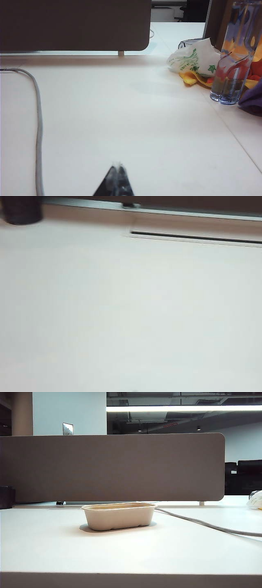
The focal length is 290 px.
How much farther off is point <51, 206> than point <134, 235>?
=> 126 mm.
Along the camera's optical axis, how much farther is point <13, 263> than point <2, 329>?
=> 125 mm.
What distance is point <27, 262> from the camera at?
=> 469 mm.
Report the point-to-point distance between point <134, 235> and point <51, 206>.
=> 241 mm.
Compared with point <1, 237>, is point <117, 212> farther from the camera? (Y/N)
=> Y.
